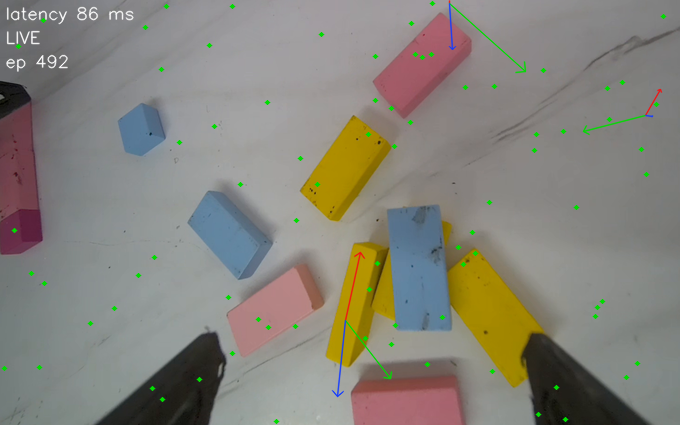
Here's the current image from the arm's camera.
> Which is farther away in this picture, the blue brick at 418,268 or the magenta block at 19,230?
the magenta block
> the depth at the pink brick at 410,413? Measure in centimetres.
18 cm
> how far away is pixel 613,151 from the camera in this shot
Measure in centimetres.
16 cm
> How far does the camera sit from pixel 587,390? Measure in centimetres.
7 cm
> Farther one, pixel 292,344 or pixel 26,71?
pixel 26,71
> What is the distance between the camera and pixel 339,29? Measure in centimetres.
23 cm
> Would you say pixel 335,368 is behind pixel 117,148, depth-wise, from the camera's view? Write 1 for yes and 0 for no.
0
